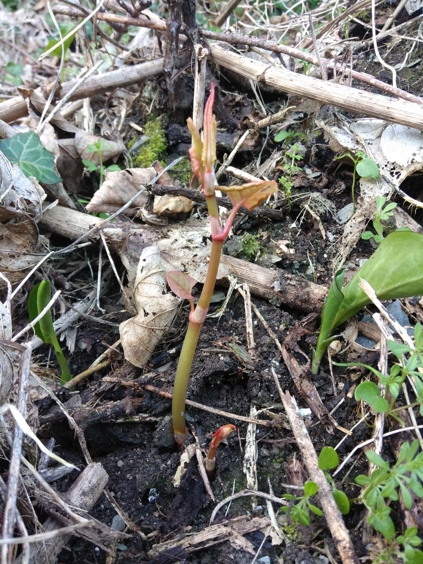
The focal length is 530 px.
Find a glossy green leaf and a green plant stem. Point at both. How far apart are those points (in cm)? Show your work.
Glossy green leaf: at (47, 324), depth ~ 26.3 cm
Green plant stem: at (192, 345), depth ~ 20.6 cm
Difference across the image ~ 7.4 cm
Depth difference = 26.3 - 20.6 = 5.7 cm
Total distance = sqrt(difference across the image**2 + depth difference**2) = sqrt(7.4**2 + 5.7**2) = 9.3 cm
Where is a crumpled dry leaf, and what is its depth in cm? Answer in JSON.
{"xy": [148, 309], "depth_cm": 26.1}
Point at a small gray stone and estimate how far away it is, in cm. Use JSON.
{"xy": [165, 434], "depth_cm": 23.7}
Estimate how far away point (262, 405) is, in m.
0.238
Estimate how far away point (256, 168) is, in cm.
31.8
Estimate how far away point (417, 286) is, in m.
0.209
